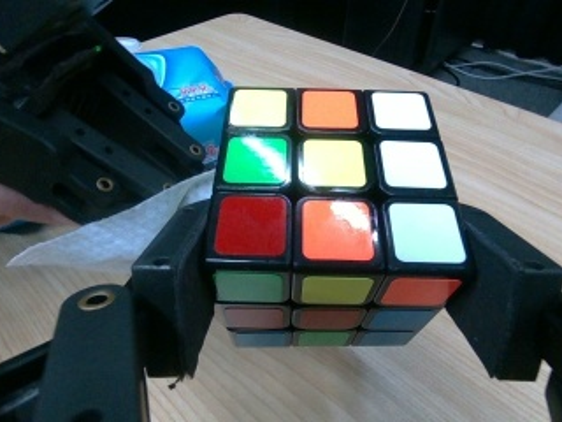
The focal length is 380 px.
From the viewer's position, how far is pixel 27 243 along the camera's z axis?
0.875 feet

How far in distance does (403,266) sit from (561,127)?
0.392 metres

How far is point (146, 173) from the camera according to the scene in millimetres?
133

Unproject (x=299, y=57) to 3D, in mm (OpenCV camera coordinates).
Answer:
(24, -194, 480)

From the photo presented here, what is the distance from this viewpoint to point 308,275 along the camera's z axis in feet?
0.226

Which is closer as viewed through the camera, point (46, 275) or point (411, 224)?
point (411, 224)

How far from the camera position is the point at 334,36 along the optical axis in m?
1.456

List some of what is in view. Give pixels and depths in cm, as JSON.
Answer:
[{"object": "puzzle cube", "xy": [338, 215], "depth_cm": 7.3}]

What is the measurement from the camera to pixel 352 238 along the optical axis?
2.79 inches

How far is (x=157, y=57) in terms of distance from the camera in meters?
0.323

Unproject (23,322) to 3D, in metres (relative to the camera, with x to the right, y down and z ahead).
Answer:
(-0.149, 0.065, 0.223)

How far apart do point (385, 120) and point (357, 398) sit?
0.154m

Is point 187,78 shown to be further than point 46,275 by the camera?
Yes

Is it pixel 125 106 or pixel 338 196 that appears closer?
pixel 338 196

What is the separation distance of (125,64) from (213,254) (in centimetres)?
11.1

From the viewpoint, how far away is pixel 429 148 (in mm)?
83

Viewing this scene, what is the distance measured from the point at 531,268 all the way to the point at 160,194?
10.7cm

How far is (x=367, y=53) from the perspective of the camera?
1.397 metres
